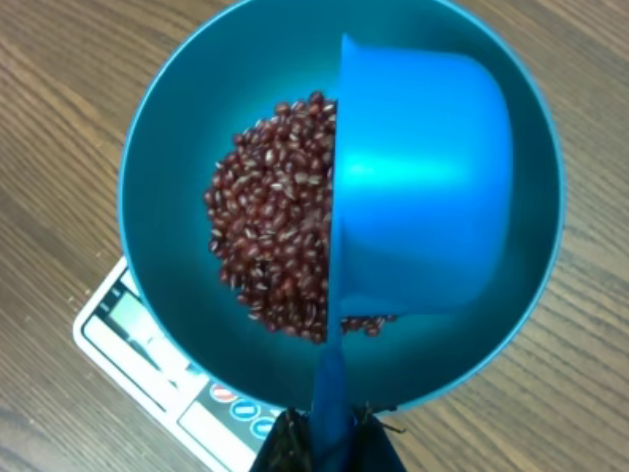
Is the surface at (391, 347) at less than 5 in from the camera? No.
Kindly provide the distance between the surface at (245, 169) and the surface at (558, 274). 7.0 in.
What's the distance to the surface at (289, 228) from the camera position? 9.3 in.
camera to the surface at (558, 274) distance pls 10.9 in.
